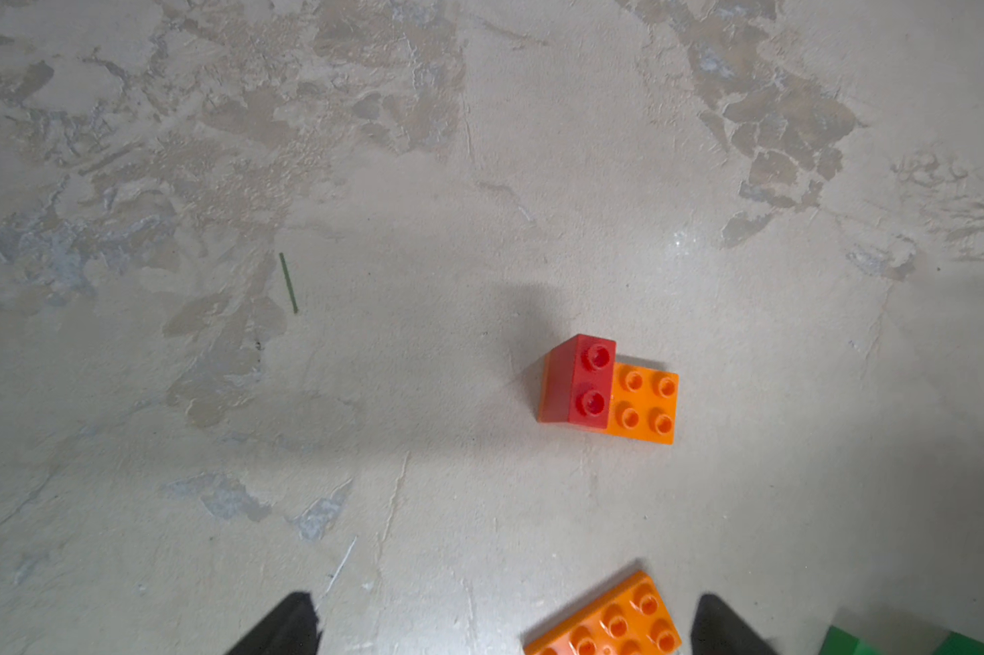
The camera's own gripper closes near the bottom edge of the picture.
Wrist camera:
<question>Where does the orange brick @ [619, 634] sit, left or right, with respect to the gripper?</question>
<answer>Easy: right.</answer>
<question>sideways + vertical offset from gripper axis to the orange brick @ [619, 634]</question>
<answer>Move the gripper 4.7 cm to the right and 9.3 cm down.</answer>
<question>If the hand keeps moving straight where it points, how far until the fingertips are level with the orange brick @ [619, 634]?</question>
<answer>Estimated 5.9 cm.</answer>
